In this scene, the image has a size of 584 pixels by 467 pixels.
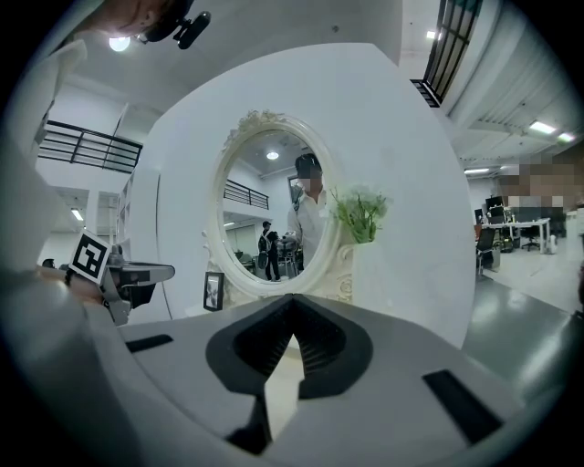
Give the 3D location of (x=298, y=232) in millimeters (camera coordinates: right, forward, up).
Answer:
(16, 448, -10)

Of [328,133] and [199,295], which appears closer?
[328,133]

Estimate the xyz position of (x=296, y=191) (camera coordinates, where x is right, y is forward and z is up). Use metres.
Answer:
(0.007, 0.457, 0.126)

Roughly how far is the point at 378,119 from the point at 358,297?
53.6cm

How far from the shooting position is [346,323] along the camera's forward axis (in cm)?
6.3

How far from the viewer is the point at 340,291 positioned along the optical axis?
34.2cm

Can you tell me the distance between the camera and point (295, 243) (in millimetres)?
454

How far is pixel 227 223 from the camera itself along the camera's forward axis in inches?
22.37

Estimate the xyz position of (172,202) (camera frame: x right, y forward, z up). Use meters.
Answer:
(-0.874, 0.798, 0.195)

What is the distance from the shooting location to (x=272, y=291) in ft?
1.369

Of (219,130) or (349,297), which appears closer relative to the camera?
(349,297)

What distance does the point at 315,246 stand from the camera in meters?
0.416

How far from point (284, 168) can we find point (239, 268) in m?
0.426

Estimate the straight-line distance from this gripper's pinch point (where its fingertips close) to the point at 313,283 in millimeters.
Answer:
289

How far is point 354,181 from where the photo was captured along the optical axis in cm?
35.8

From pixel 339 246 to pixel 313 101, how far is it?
0.534 metres

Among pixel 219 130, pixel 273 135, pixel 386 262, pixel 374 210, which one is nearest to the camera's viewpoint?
pixel 374 210

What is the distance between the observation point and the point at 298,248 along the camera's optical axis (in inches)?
17.55

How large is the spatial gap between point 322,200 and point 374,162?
0.191 meters

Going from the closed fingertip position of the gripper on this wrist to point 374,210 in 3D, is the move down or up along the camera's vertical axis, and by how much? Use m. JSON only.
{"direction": "up", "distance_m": 0.090}

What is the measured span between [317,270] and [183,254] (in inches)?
32.74

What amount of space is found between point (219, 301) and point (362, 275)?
497 millimetres

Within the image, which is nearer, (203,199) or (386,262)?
(386,262)

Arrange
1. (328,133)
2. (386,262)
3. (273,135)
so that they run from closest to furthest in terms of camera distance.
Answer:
1. (386,262)
2. (328,133)
3. (273,135)

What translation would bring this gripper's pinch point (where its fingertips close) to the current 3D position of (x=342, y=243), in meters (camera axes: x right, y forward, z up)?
(0.134, 0.241, 0.014)

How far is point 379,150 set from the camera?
0.340 metres

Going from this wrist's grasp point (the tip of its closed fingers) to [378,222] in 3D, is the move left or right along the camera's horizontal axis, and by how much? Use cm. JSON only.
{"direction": "right", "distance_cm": 17.8}
